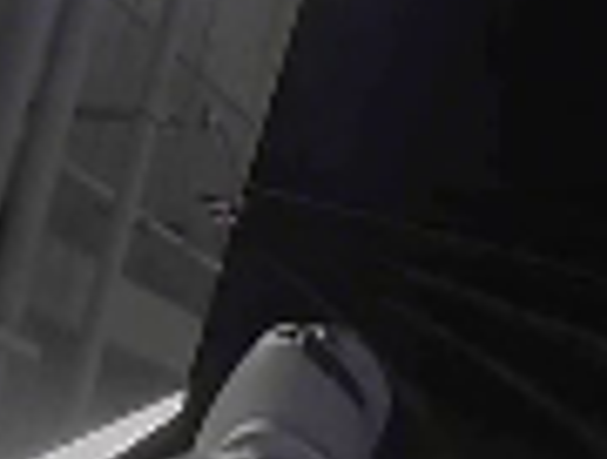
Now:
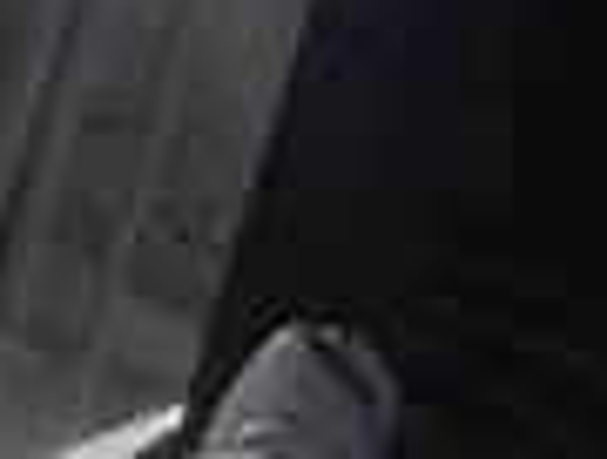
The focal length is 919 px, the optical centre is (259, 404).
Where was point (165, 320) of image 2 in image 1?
[164, 309]
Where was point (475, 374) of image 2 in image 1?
[477, 355]
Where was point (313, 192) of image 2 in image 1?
[311, 177]
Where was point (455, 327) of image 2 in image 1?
[455, 308]
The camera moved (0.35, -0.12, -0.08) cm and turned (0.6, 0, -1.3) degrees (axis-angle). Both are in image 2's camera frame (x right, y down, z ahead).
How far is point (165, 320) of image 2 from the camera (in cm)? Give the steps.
In image 1: (164, 309)
Lens distortion: too large to triangulate
Depth: about 359.0 cm
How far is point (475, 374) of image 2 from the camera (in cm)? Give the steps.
In image 1: (477, 355)
Lens distortion: too large to triangulate
Depth: about 124.7 cm
